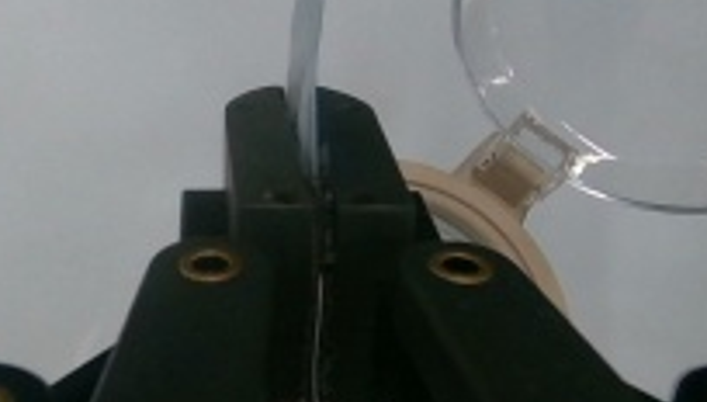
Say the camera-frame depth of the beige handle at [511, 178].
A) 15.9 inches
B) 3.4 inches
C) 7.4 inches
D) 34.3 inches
C
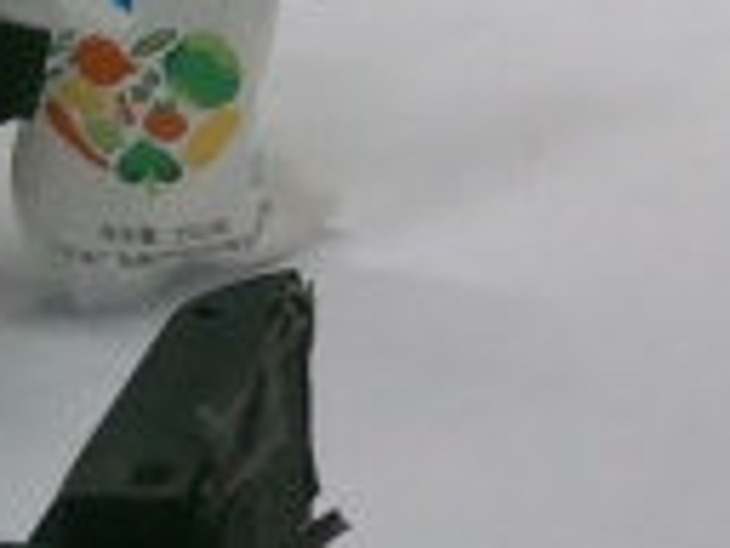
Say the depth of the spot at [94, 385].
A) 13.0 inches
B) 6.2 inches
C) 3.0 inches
A
